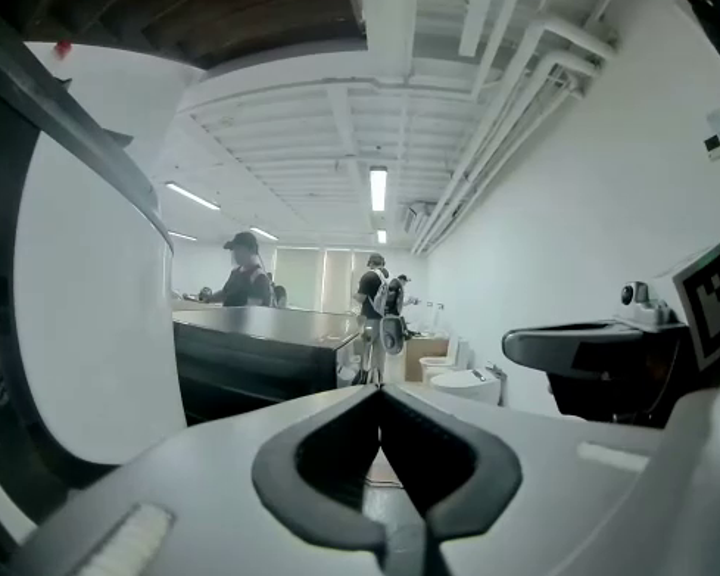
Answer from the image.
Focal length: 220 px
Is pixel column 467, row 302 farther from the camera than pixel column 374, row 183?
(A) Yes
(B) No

(A)

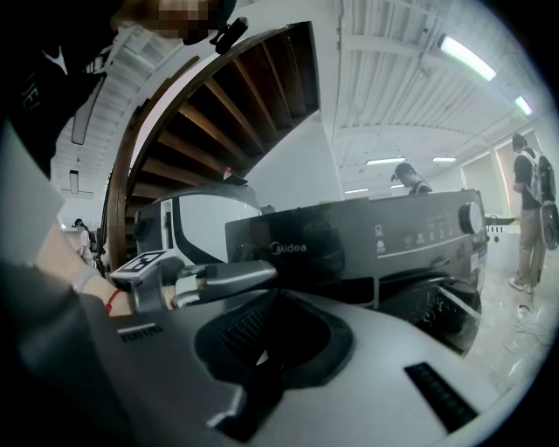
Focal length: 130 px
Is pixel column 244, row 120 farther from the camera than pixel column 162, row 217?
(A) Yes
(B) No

(A)

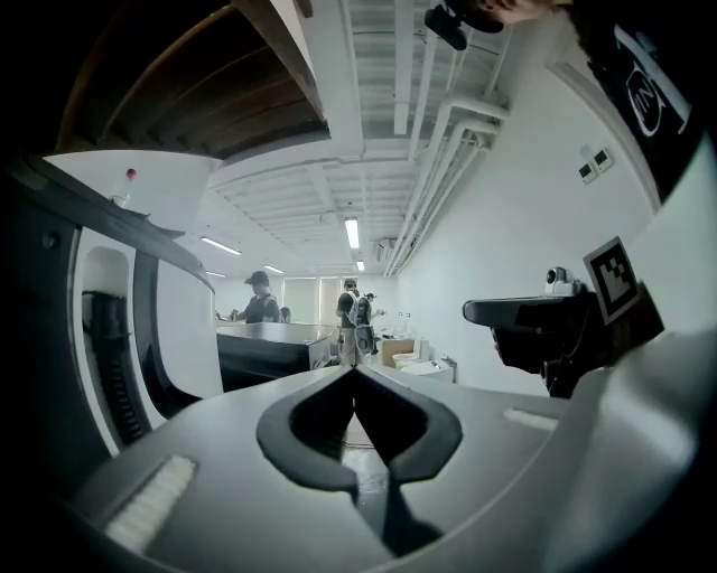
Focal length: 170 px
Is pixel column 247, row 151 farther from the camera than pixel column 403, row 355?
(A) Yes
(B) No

(B)

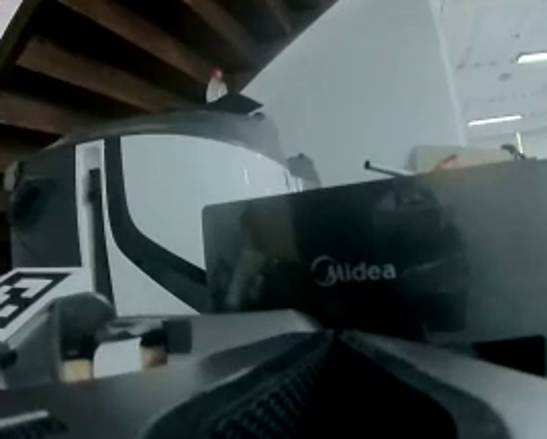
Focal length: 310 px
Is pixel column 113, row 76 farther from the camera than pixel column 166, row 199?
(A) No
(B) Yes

(B)

